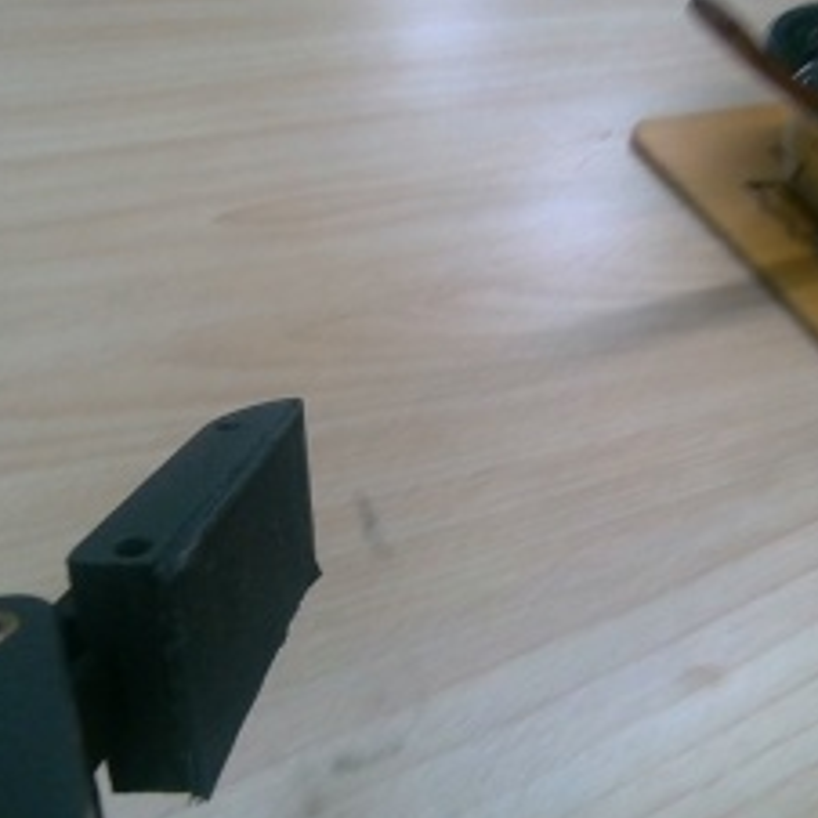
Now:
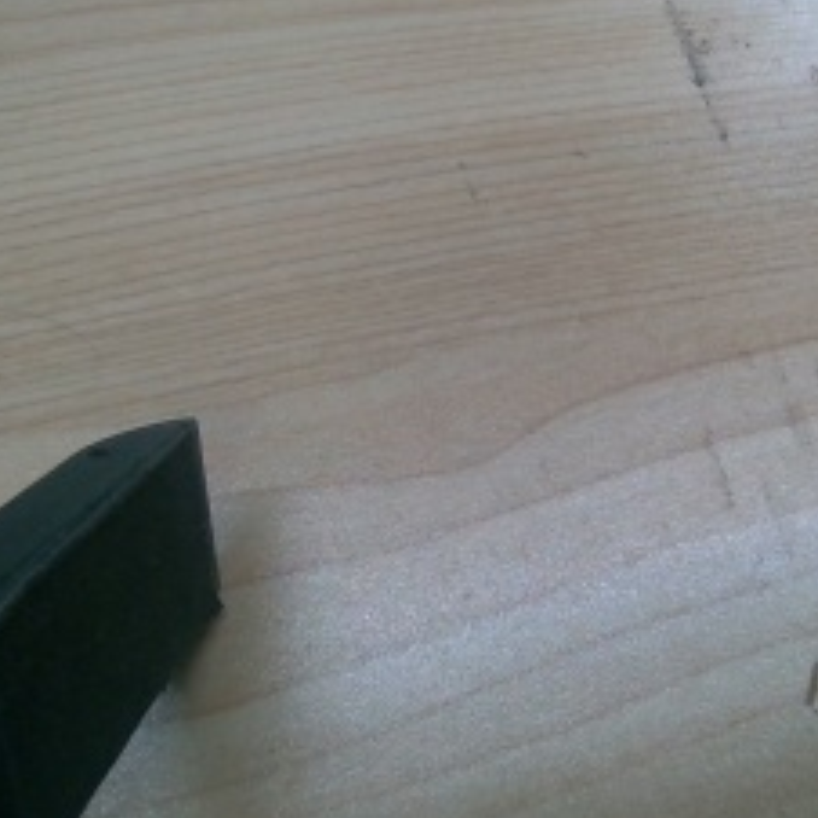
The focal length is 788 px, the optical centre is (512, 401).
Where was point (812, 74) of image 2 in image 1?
[357, 493]
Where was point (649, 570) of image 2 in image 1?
out of view
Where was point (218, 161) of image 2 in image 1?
out of view
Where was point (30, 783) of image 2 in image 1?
on the gripper
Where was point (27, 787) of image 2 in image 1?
on the gripper
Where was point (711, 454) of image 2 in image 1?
out of view
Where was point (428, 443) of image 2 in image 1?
out of view
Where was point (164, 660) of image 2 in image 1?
on the gripper
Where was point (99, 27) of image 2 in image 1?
out of view
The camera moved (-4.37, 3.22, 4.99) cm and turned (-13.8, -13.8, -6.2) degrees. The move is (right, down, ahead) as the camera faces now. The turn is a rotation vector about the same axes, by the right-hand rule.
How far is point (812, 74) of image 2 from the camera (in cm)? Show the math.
Match in image 1: (357, 493)
Lens distortion: small
With the camera's turn undone = (357, 493) rotated by (13.8, 13.8, 6.2) degrees = (551, 295)
Disparity in x = 551 - 812 = -261 px
Pixels from centre = 551 - 512 = 39 px
Depth = (focal length × move right - pixels from centre × move ahead) / disparity = (788 × (-4.37) - 39 × 4.99) / (-261) = (-3443.56 - 194.61) / (-261) = -3638.17 / (-261) = 13.9 cm
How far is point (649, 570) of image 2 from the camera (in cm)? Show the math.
Match in image 1: out of view, so can't triangulate
Depth ≈ 9.9 cm
